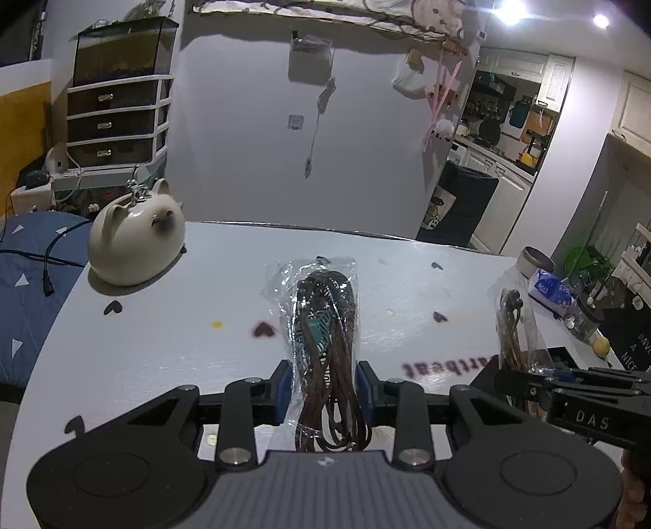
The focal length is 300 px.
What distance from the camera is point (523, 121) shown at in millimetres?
2084

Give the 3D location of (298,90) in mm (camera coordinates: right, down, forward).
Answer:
(-95, -739, 898)

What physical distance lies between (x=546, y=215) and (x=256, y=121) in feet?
6.21

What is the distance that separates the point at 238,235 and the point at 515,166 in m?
2.29

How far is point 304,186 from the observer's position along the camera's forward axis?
115.7 centimetres

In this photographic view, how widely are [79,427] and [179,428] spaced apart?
11.17 inches

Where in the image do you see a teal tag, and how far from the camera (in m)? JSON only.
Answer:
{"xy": [326, 326], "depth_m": 0.164}

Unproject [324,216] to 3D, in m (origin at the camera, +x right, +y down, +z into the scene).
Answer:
(-0.001, -0.342, 1.256)

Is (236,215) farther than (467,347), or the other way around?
(236,215)

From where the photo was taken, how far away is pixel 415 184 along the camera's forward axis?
4.061 ft

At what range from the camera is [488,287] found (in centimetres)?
61.2

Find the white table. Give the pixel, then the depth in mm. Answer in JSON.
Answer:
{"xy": [163, 346], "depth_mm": 330}

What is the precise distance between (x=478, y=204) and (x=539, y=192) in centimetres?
78.7

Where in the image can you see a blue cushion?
[25,293]

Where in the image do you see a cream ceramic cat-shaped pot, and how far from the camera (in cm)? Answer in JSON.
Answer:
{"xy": [136, 240], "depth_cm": 35.4}

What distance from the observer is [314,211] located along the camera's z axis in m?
1.24

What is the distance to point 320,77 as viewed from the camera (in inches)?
34.42

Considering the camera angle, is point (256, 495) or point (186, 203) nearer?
point (256, 495)

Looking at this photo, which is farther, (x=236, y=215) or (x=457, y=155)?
(x=457, y=155)

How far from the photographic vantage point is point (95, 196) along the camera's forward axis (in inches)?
27.16

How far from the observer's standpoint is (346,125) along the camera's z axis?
3.342ft
